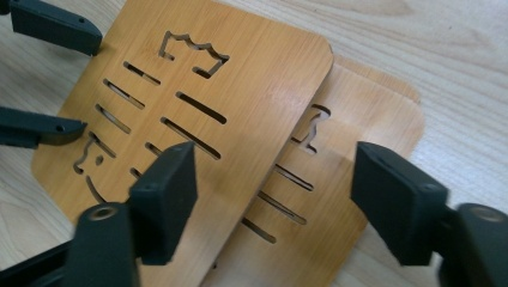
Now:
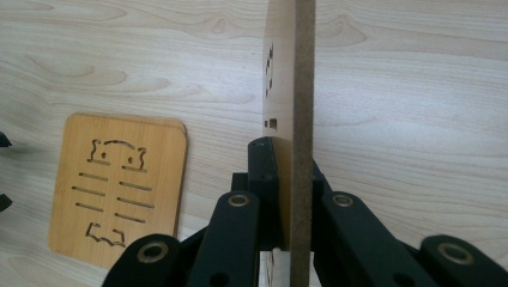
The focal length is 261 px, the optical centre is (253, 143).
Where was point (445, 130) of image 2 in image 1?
out of view
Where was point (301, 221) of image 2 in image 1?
moved
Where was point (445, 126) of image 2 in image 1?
out of view
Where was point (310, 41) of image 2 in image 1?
moved
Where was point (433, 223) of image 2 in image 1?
out of view
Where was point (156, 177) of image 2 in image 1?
[340, 170]
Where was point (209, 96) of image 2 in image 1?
[493, 58]
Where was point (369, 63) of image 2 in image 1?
out of view
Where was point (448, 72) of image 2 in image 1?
out of view
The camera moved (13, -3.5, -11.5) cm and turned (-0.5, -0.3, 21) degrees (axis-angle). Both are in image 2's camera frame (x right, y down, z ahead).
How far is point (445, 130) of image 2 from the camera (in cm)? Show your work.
Same point in image 1: out of view, so can't triangulate
Estimated depth ~ 18.6 cm
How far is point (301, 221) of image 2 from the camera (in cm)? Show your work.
Same point in image 1: it moved, so can't triangulate
Estimated depth ~ 6.2 cm
